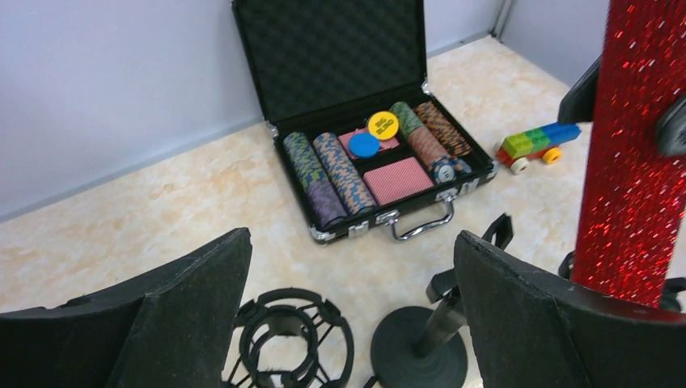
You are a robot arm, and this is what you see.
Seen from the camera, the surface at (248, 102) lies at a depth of 63.1 centimeters.
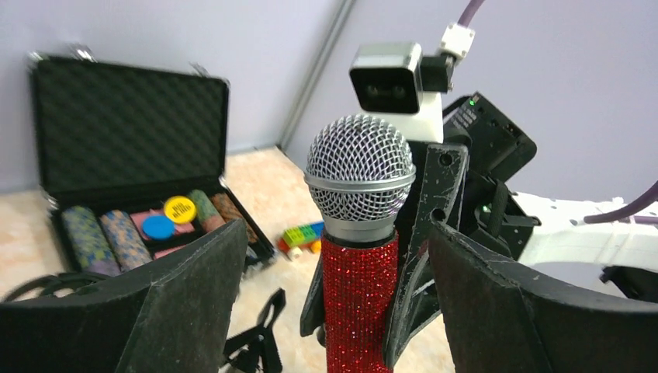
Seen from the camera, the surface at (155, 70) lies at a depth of 55.2 centimeters.
